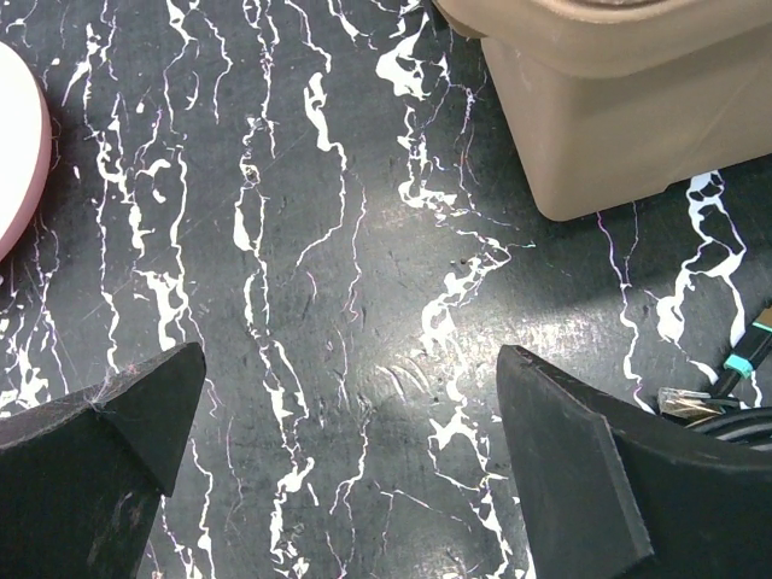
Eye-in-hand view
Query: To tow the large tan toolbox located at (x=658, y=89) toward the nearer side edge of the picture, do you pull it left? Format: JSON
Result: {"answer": "no"}
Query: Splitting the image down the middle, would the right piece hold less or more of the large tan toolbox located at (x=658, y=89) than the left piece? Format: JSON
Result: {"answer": "more"}
